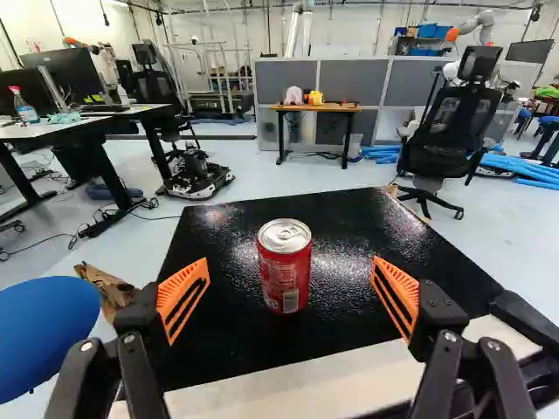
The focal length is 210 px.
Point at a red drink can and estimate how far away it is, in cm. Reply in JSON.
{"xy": [285, 269], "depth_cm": 20.1}
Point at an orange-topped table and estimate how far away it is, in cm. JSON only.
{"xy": [314, 108], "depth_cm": 231.4}
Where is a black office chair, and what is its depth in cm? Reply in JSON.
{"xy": [450, 131], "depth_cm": 142.3}
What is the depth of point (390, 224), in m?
0.394
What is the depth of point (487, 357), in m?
0.094
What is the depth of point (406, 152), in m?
1.753
